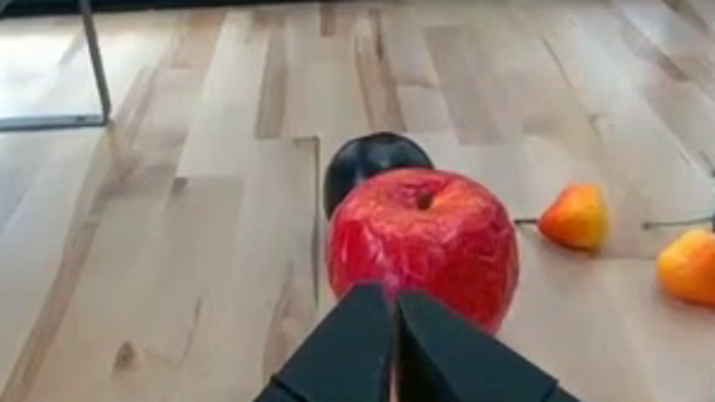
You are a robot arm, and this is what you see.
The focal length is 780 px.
Is the surface at (441, 89) or the surface at (419, 209) the nearer one?
surface at (419, 209)
How far apart, point to point, are the surface at (441, 89) and the surface at (534, 80), in meters? Number only.
0.073
The surface at (634, 293) or the surface at (534, 80): which one is farther away from the camera?
surface at (534, 80)
Measure the straight-line distance from the surface at (111, 333) to the surface at (419, 209). [meters] Number only.
0.169
If you stretched a string from the surface at (589, 159) straight to the surface at (493, 123), how long would it be, in meters? Number only.
0.072
Tell me how far into the scene the surface at (111, 333) sits, measured from the camera. [meters] Number only.
0.375
